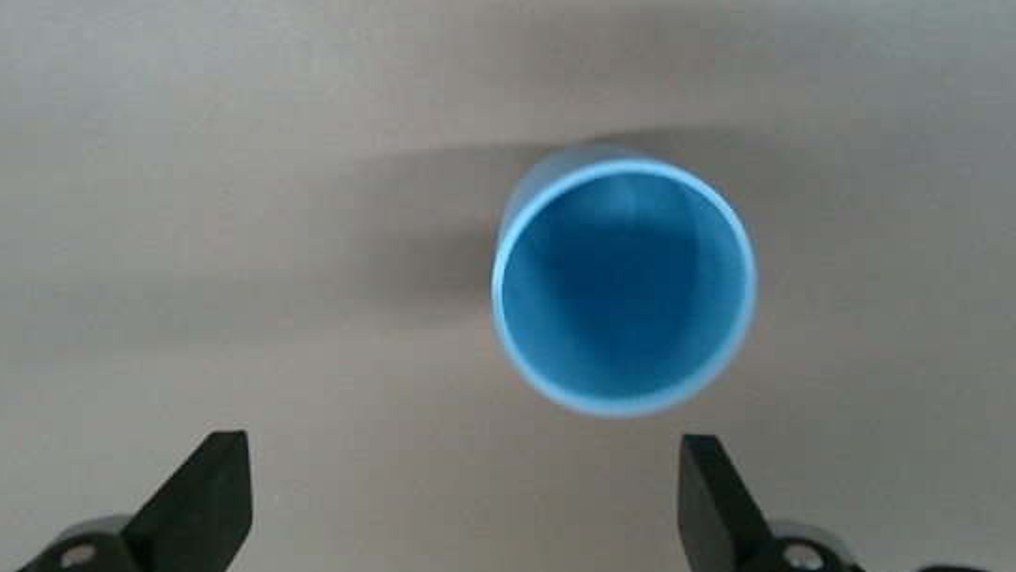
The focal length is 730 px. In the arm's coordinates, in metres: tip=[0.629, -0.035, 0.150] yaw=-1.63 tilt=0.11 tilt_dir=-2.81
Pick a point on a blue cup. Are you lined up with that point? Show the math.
Blue cup: at (623, 273)
Going straight down, the gripper lands at: (471, 278)
Offset right in the image ~ 0.064 m
Offset up in the image ~ 0.004 m
Image right, in the arm's axes = (cos(yaw), sin(yaw)) = (cos(-1.63), sin(-1.63)) = (-0.059, -0.998)
Image up, in the arm's axes = (-sin(yaw), cos(yaw)) = (0.998, -0.059)
Move = offset right * image right + offset up * image up = 0.064 * (-0.059, -0.998) + 0.004 * (0.998, -0.059) = (0.000, -0.064) m
New position = tip + move = (0.629, -0.035) + (0.000, -0.064) = (0.629, -0.099) m
Distance to move = sqrt(0.000**2 + (-0.064)**2) = 0.064 m
Lined up (within 0.02 m)? 0.064 >= 0.02, so no
